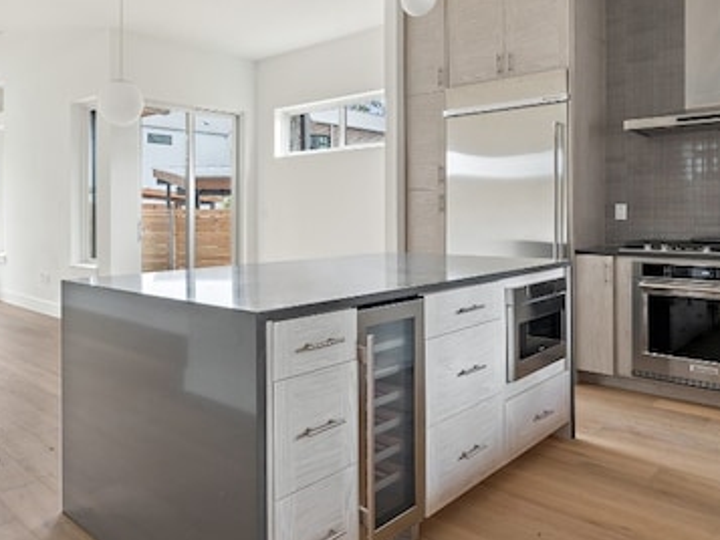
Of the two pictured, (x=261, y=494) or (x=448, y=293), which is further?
(x=448, y=293)

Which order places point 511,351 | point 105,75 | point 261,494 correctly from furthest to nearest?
point 105,75
point 511,351
point 261,494

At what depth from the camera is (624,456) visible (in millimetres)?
3124

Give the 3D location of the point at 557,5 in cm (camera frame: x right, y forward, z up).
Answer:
(128, 408, 177)

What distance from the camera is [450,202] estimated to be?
15.0 ft

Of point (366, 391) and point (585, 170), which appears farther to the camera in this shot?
point (585, 170)

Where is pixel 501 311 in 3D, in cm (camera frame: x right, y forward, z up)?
(55, 261, -16)

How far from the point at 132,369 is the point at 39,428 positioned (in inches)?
63.8

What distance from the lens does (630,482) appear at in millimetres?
2831

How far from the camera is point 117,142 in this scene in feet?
18.6

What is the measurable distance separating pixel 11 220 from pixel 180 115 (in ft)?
8.57

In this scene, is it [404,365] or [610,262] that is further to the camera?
[610,262]

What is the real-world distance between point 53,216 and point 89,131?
1.03m

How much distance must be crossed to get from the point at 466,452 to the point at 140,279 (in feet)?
4.57

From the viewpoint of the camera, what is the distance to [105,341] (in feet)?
6.40

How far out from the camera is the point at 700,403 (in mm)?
4019

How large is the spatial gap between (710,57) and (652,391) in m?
2.10

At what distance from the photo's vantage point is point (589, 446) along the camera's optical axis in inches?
128

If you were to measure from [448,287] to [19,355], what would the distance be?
12.6ft

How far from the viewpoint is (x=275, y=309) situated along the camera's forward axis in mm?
1539

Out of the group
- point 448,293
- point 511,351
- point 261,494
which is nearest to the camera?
point 261,494

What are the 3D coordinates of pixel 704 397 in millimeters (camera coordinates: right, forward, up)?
(1979, 3997, -724)

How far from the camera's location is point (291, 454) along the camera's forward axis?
5.34 ft
